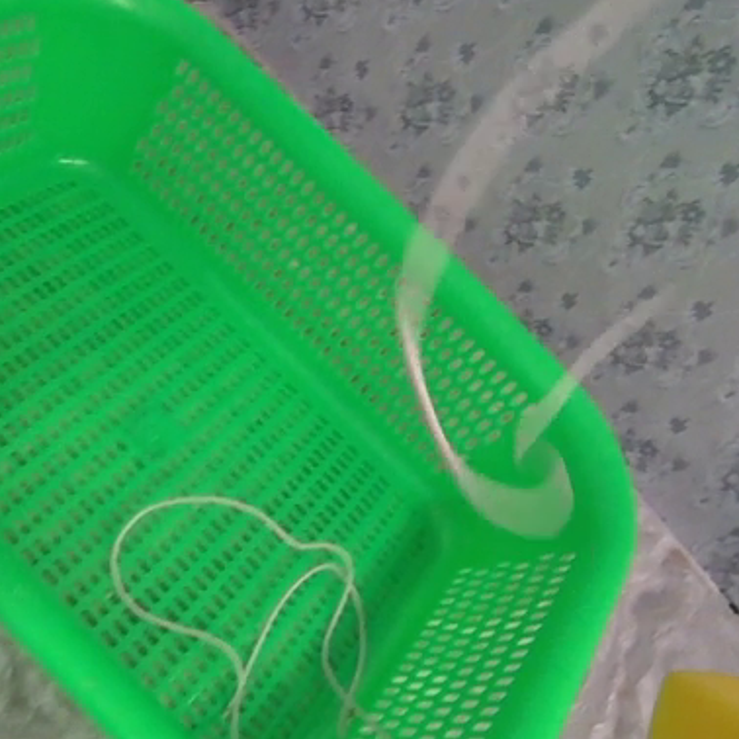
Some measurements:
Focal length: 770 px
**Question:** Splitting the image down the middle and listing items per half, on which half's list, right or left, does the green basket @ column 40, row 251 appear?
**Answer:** Left

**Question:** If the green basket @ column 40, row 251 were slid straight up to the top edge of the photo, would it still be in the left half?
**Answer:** Yes

